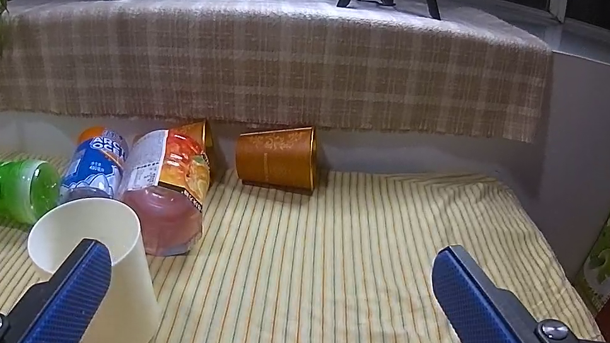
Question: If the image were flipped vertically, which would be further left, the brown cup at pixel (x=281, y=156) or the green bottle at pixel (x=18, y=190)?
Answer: The green bottle.

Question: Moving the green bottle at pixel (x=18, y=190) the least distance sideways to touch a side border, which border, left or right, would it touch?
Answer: Left.

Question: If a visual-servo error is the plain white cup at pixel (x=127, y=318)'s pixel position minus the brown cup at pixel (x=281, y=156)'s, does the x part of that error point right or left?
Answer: Left.

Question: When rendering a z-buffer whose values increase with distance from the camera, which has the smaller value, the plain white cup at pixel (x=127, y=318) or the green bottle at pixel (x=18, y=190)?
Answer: The plain white cup.

